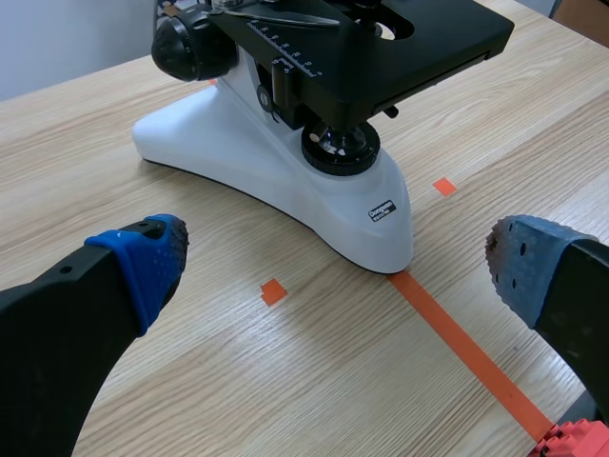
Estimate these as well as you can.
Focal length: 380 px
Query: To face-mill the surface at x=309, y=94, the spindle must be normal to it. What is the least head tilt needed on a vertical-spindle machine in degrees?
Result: 90 degrees
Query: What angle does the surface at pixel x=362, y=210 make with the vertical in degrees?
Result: 70 degrees
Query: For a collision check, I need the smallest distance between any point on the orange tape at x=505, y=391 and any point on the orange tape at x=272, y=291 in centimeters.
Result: 9 cm
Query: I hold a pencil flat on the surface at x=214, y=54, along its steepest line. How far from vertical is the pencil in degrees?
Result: 10 degrees
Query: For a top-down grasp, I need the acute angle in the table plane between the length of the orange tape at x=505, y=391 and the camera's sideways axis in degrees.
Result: 54 degrees
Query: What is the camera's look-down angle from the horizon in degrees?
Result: 55 degrees
